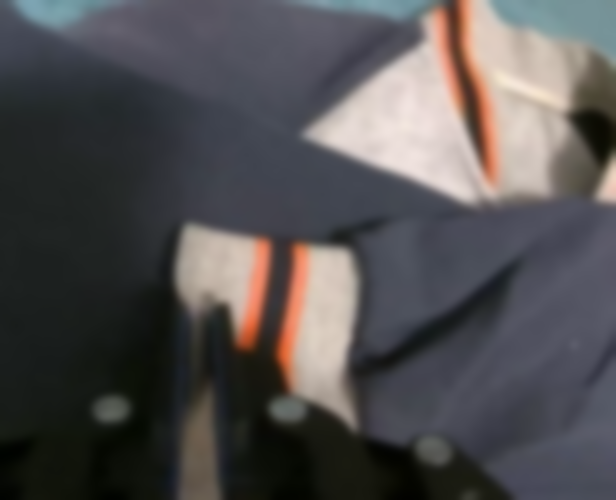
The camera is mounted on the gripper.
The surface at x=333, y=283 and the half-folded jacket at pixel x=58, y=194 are 3.4 inches apart.
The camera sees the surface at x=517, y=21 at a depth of 10.2 inches.
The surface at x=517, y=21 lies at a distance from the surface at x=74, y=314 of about 11.6 inches.
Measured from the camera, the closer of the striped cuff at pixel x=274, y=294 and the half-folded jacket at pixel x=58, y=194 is the half-folded jacket.
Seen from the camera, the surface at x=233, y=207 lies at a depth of 5.6 inches.
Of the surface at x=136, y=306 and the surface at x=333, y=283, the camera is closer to the surface at x=136, y=306.
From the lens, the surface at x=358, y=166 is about 6.3 inches away.
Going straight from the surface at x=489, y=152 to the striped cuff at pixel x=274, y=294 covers 4.5 inches.
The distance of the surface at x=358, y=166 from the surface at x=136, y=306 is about 3.4 inches.
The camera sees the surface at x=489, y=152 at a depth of 7.5 inches.
